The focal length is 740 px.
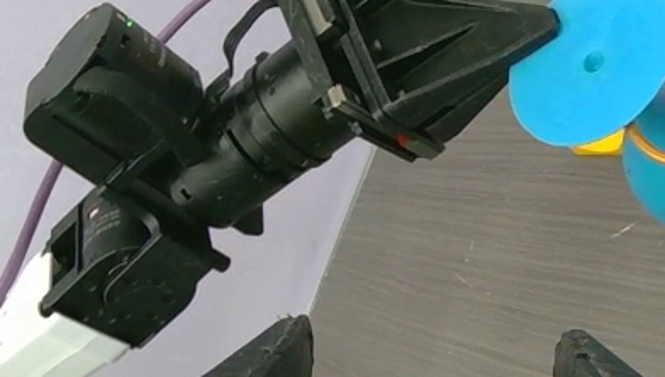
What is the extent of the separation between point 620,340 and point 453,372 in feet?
0.626

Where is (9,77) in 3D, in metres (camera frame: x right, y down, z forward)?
(-0.336, -0.115, 0.843)

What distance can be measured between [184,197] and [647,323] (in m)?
0.404

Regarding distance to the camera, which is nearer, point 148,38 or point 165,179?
point 148,38

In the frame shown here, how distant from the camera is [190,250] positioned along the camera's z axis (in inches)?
15.44

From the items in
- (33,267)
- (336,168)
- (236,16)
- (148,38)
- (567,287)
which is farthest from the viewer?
(336,168)

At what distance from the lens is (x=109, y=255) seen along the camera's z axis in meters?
0.387

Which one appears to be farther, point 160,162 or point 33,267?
point 33,267

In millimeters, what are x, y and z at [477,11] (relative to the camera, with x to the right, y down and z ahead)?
(65, -78, 324)

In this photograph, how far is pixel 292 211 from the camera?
1.044m

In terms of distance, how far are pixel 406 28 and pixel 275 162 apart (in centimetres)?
9.0

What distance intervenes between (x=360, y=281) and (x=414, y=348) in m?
0.150

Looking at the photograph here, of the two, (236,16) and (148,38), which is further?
(236,16)

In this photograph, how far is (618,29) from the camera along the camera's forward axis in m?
0.283

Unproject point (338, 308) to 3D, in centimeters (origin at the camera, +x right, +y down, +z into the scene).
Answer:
(0.9, 15.1, 92.6)

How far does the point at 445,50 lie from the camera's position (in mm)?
327

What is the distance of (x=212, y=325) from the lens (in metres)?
0.987

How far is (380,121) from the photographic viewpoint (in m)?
0.322

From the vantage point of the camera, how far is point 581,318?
63.4 cm

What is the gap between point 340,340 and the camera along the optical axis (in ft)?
2.949

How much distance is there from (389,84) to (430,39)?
0.028m

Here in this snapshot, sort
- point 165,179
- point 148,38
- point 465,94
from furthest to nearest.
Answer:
point 165,179 > point 148,38 > point 465,94
